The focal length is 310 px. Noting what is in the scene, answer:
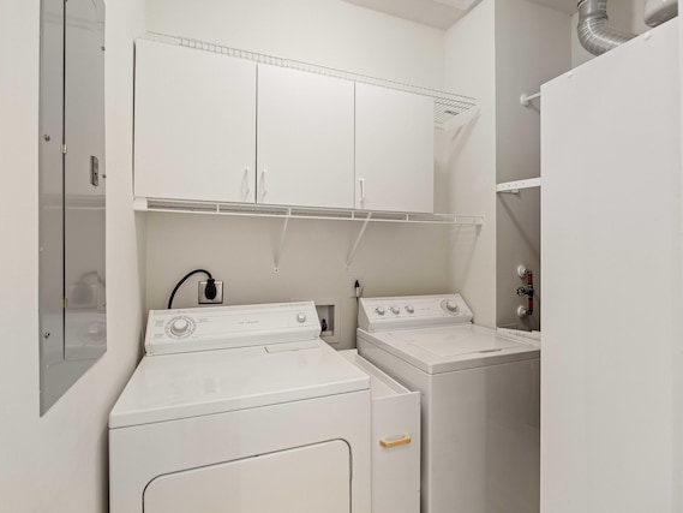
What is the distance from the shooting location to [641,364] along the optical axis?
0.78m

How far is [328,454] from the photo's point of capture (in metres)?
1.17

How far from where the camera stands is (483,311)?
2112 mm

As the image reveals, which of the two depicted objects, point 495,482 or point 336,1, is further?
point 336,1

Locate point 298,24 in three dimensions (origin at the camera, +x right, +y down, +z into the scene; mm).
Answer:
(-281, -1499, 2005)

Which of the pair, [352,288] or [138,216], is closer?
[138,216]

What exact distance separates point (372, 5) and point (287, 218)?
5.54 feet

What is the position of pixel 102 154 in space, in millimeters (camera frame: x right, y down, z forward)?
(-709, -303, 912)

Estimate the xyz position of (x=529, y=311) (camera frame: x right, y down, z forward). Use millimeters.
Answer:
(1232, 360, 2053)

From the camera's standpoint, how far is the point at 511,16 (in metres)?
2.07

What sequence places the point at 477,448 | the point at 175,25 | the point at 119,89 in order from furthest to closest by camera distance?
the point at 175,25 > the point at 477,448 > the point at 119,89

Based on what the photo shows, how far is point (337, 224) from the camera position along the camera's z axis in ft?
6.92

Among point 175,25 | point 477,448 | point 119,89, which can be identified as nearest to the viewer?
point 119,89

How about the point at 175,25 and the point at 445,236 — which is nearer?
the point at 175,25

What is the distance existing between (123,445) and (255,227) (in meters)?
1.24

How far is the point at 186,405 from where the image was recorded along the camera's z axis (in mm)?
1015

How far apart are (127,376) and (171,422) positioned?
0.44 meters

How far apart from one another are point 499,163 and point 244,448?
2091 millimetres

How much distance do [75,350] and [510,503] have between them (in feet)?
6.40

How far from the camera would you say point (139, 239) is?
1502 mm

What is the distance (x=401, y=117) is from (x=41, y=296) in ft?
6.03

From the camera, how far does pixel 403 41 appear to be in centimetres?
230

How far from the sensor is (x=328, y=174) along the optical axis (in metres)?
1.70
